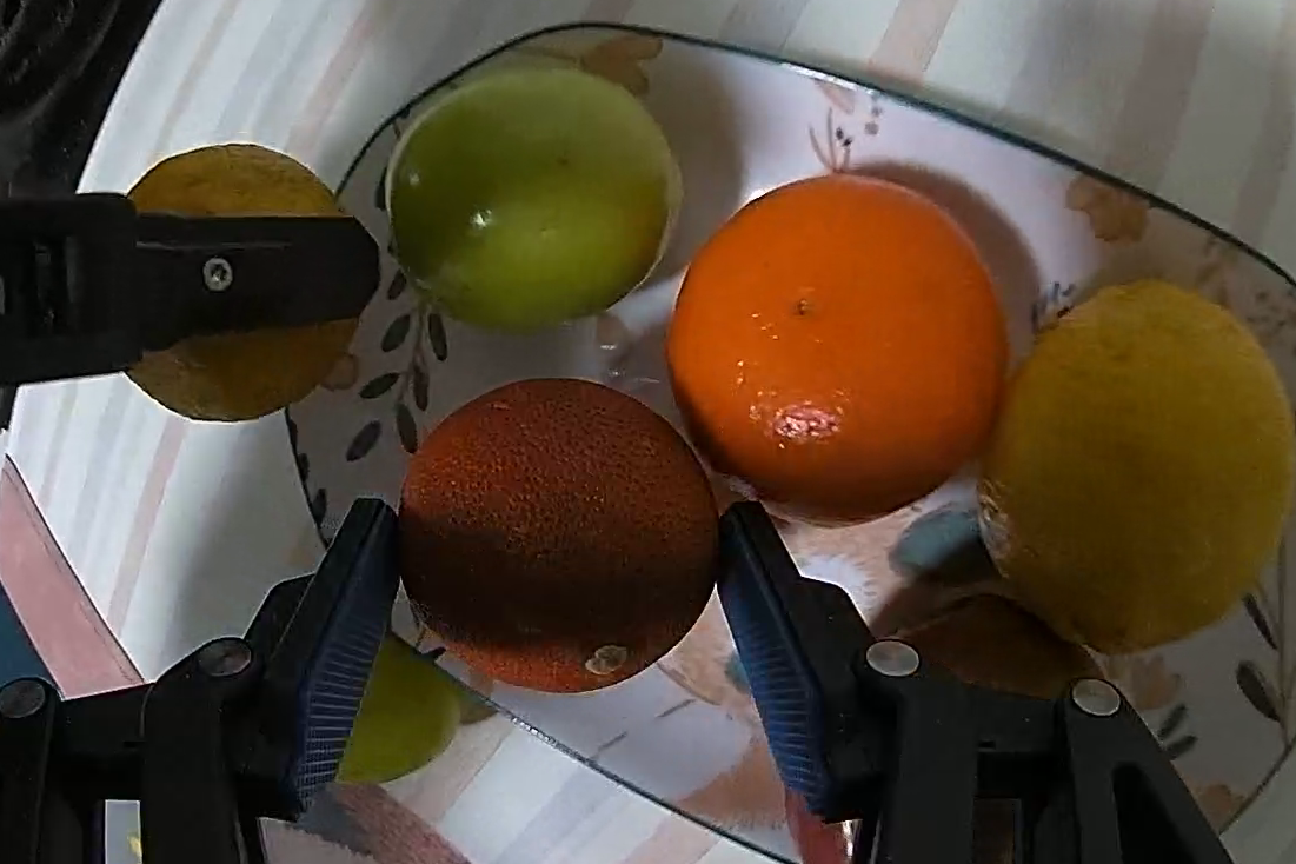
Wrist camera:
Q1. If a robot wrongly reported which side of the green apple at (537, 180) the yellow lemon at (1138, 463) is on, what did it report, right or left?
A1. Left.

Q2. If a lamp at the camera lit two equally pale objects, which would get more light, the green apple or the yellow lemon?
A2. The yellow lemon.

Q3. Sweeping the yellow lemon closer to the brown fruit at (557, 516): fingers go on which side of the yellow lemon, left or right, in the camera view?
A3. Right.

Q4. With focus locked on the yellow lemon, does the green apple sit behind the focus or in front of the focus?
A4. Behind the focus.

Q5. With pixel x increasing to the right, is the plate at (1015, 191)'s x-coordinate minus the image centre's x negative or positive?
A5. Positive.

